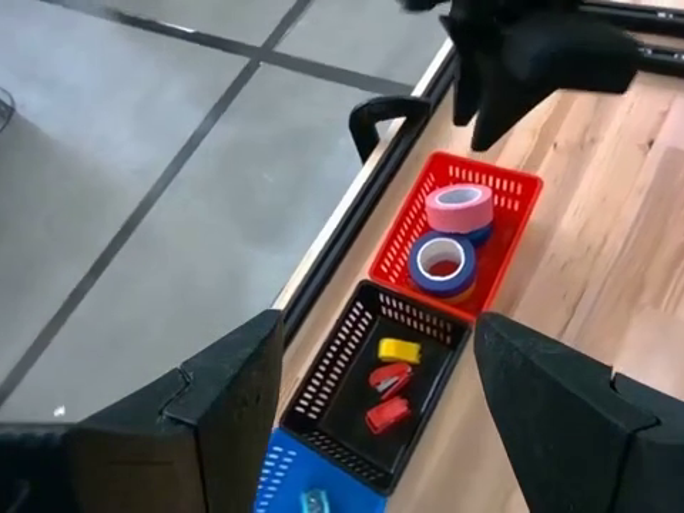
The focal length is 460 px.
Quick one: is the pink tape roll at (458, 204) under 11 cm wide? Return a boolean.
true
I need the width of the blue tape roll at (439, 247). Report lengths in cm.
Roughly 5.9 cm.
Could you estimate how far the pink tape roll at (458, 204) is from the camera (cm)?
Close to 42.2 cm.
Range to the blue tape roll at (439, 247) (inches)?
Maybe 17.2 in.
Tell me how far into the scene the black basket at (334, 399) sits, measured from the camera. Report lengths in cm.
The black basket at (334, 399) sits about 44.9 cm away.
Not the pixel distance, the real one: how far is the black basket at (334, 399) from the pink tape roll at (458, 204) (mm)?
approx 220 mm
